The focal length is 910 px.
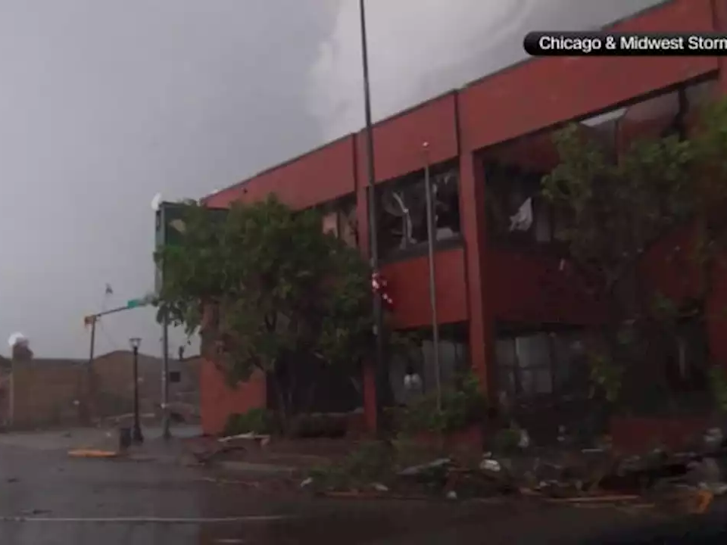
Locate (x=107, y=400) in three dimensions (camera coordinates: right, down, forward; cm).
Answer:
(-1481, 740, 5274)

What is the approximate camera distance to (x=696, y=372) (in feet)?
50.8

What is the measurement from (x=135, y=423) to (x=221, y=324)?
19.0 feet

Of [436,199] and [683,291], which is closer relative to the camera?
[683,291]

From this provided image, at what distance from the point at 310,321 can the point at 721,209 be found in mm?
11627

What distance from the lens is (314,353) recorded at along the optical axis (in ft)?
75.3

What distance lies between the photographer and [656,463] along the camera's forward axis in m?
11.7

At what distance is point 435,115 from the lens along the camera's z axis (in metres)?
21.6

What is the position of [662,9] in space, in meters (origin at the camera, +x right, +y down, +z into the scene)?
(5.75, -5.07, 17.35)

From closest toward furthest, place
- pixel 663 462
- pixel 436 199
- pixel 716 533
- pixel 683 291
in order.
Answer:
1. pixel 716 533
2. pixel 663 462
3. pixel 683 291
4. pixel 436 199

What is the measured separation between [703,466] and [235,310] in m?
13.8

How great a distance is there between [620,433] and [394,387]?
8633mm

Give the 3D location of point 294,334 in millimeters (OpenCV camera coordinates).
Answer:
(-1723, 1555, 22562)

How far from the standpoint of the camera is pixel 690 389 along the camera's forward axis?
49.9 ft

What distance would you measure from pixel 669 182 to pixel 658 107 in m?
5.09

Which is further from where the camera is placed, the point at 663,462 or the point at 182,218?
the point at 182,218

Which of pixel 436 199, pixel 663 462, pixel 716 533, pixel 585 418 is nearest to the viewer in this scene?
pixel 716 533

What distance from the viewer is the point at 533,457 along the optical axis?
1577 centimetres

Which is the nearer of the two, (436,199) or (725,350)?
(725,350)

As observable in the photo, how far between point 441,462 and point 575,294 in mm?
5114

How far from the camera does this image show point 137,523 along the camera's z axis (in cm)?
1061

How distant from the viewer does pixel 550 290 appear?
1908 centimetres

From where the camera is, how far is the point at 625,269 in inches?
569
